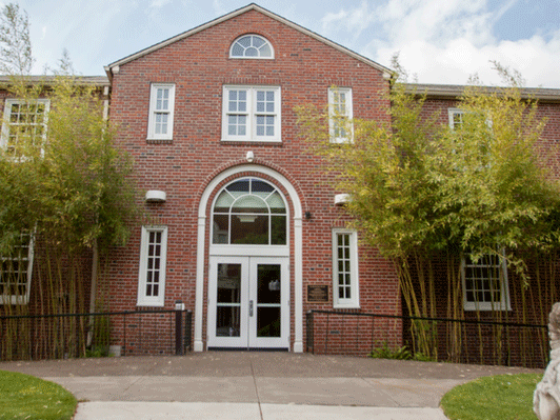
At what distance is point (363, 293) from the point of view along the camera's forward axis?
10525 mm

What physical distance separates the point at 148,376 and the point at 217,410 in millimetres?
2219

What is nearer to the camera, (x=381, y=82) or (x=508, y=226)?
(x=508, y=226)

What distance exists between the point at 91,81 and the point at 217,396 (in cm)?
871

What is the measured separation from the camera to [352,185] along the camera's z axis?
1035 cm

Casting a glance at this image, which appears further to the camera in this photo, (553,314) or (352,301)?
(352,301)

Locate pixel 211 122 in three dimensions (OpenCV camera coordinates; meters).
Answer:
(-1.61, -2.02, 11.12)

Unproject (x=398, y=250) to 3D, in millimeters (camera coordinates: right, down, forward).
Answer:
(2332, 787, 9909)

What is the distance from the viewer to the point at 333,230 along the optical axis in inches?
424

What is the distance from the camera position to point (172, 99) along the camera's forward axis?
11.2 meters

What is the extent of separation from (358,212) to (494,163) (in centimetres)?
268

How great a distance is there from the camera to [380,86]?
37.8ft

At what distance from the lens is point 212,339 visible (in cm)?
1036

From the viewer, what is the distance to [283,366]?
788 centimetres

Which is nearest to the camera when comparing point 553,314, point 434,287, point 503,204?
point 553,314

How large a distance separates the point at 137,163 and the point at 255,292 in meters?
3.85

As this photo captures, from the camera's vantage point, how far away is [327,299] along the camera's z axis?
10428 millimetres

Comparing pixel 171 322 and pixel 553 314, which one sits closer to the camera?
pixel 553 314

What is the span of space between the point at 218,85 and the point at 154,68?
1.56 meters

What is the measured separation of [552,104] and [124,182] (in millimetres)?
10753

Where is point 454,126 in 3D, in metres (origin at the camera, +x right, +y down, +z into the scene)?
(4.21, -2.04, 12.21)

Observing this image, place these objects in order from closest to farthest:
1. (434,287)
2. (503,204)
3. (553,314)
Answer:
(553,314), (503,204), (434,287)

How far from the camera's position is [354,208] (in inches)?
403
